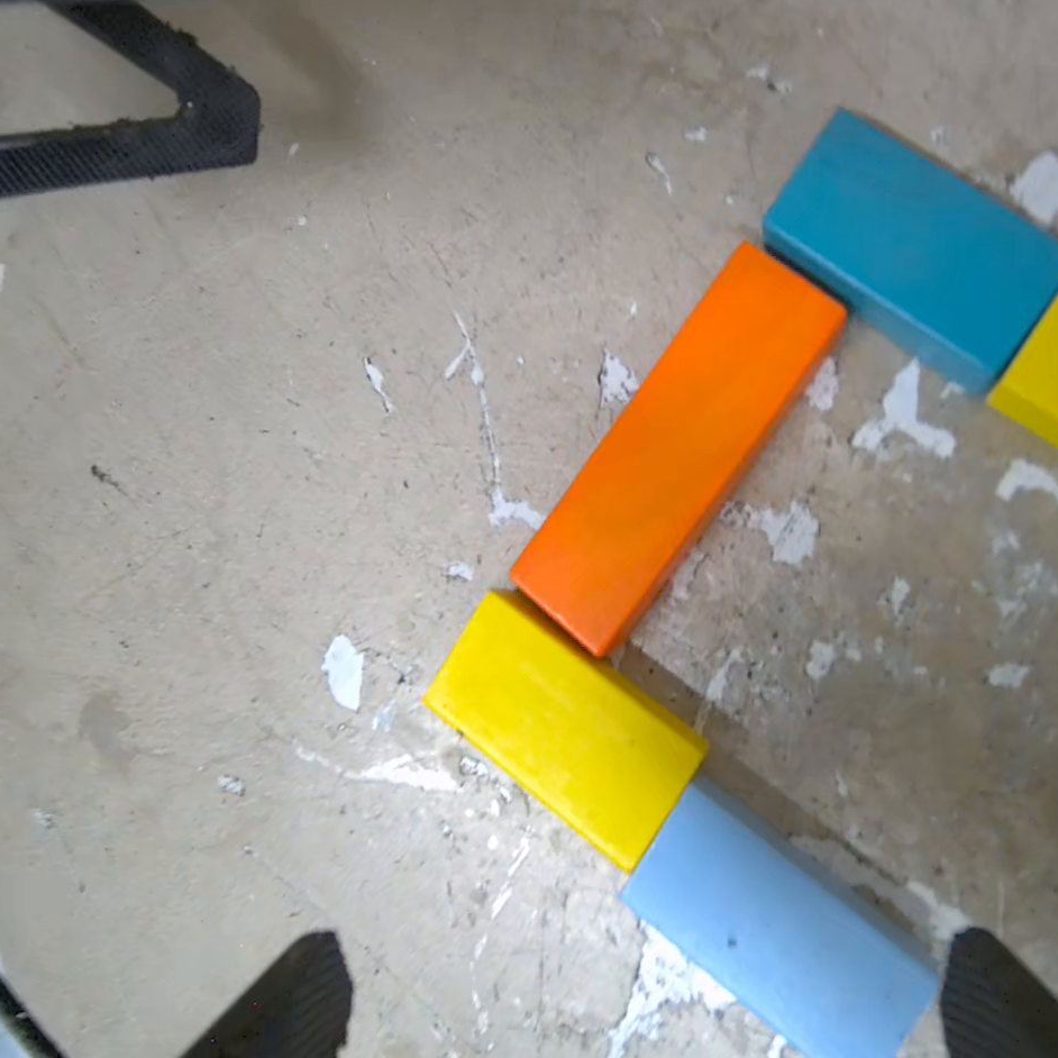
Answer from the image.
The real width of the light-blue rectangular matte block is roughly 31 mm.
